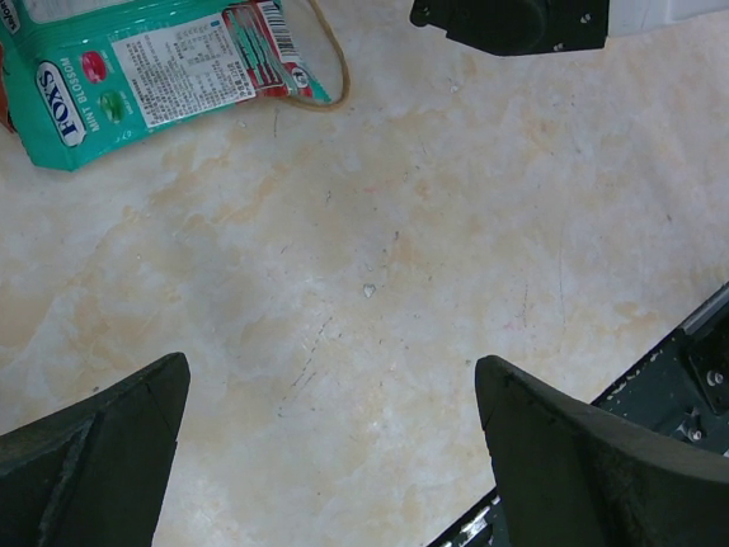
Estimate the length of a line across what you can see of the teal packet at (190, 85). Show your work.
True size ≈ 17.5 cm
Edge pixels: (4, 85), (320, 85)
Size in pixels = 320 − 4 = 316 px
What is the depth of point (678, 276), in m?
0.443
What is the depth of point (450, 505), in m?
0.329
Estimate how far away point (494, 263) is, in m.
0.363
